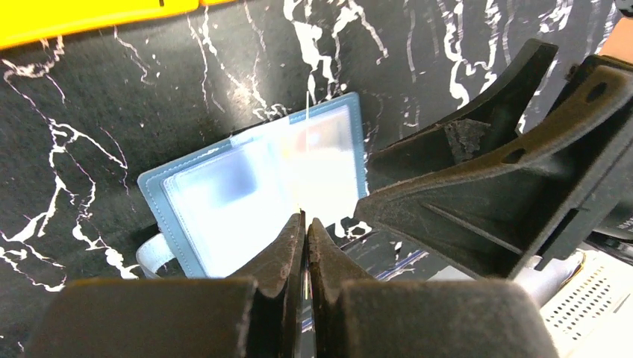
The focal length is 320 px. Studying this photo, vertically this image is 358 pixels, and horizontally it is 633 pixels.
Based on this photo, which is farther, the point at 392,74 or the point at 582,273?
the point at 582,273

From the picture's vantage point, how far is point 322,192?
0.838 feet

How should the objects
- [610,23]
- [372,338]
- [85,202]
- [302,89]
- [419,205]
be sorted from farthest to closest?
1. [610,23]
2. [302,89]
3. [85,202]
4. [419,205]
5. [372,338]

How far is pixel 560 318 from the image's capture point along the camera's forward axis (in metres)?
0.643

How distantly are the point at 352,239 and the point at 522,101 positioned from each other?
181mm

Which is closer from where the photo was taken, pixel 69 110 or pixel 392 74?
pixel 69 110

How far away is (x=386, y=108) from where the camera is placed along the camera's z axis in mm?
264

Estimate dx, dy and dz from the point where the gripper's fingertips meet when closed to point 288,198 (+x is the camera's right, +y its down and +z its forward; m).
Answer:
(-0.014, -0.006, 0.090)

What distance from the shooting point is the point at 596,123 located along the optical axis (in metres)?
0.111

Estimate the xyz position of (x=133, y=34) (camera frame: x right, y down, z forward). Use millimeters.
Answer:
(-90, -75, 161)

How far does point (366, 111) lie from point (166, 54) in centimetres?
14.8

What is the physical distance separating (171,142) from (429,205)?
149 mm

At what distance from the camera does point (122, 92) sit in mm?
169

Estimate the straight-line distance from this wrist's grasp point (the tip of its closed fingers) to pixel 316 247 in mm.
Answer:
47

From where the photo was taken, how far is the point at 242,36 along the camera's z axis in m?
0.187

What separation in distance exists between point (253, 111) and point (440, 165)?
0.412ft

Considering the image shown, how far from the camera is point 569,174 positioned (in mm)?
125

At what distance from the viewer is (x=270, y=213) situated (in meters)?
0.235

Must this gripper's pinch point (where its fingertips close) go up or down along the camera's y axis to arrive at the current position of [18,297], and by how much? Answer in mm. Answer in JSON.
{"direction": "down", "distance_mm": 48}

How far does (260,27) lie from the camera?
19.1cm

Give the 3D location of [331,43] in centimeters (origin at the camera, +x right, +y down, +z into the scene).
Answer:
(1.4, -9.4, 21.8)

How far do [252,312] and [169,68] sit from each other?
0.558ft

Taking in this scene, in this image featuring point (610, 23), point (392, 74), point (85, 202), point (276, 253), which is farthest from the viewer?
point (610, 23)

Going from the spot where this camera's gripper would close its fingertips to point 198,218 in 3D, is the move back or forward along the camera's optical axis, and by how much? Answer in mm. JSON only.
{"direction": "forward", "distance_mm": 56}

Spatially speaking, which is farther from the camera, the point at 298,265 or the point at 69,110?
the point at 69,110

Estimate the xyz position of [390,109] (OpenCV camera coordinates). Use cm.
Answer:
(6.5, -6.0, 26.7)

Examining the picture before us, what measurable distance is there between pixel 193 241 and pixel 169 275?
39 mm
